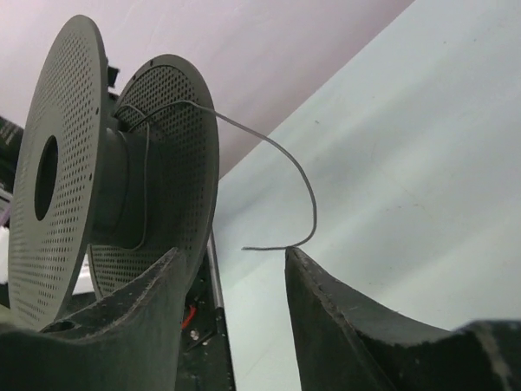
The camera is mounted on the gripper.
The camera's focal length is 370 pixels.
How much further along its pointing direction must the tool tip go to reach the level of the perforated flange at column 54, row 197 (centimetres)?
6 cm.
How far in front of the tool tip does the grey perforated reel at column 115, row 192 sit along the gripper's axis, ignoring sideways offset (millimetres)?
70 mm.
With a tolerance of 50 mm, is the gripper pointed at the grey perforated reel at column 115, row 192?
Nope.
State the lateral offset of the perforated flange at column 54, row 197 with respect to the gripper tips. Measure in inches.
Left by 4 in.
